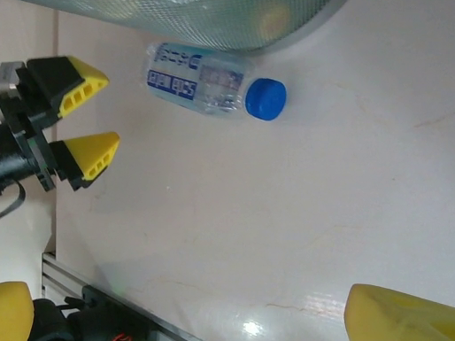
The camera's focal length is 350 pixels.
Any idea how wide the bottle located at x=199, y=79 is, in cm? Round it. Format: JSON
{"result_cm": 5}
Along the viewing direction, how far away is the bottle located at x=199, y=79, in cm? Round it. Format: JSON
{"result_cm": 30}
